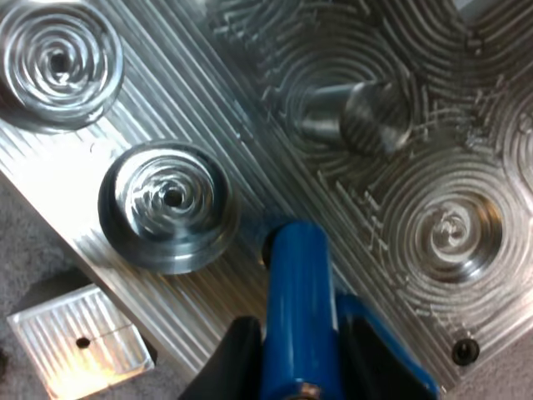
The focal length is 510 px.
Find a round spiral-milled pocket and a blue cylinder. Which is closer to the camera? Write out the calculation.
Round spiral-milled pocket: at (169, 206), depth ~ 15.4 cm
Blue cylinder: at (301, 349), depth ~ 10.0 cm
Depths: 10.0 < 15.4
Closer to the camera: blue cylinder
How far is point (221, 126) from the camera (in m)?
0.148
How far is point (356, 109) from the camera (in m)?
0.110
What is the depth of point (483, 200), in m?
0.165
